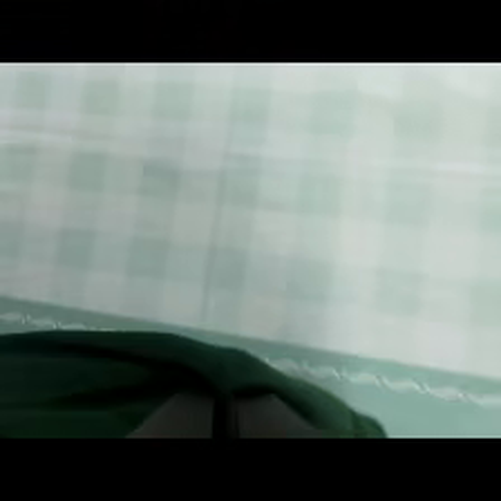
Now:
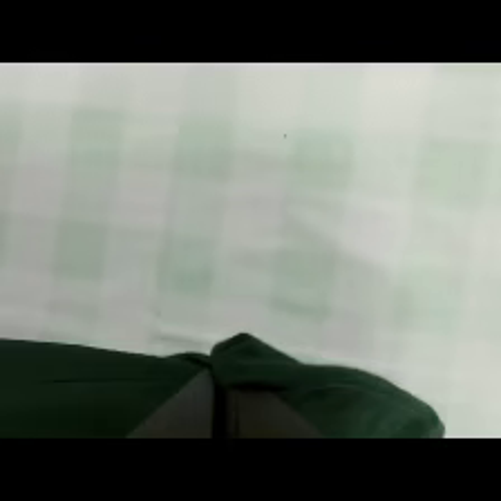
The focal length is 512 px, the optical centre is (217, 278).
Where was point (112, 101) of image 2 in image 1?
out of view
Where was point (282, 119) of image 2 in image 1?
out of view
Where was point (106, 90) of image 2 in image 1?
out of view
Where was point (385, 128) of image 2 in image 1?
out of view
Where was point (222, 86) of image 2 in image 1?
out of view
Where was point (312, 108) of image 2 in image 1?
out of view
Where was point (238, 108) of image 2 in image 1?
out of view
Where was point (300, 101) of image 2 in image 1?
out of view
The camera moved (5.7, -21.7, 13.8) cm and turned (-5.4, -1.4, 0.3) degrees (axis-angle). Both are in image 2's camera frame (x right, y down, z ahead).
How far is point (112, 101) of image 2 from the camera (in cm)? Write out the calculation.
Same point in image 1: out of view, so can't triangulate
Estimated depth: about 36.2 cm
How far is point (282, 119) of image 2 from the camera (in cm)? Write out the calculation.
Same point in image 1: out of view, so can't triangulate
Estimated depth: about 33.7 cm
